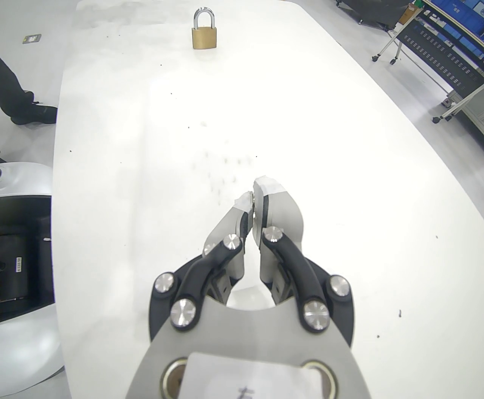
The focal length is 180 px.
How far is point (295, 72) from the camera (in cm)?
35.2
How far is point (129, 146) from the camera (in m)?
0.21
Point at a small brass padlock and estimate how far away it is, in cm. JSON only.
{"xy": [204, 36], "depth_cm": 31.5}
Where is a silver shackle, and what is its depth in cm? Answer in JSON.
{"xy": [195, 22], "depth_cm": 29.9}
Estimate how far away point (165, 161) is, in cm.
21.2
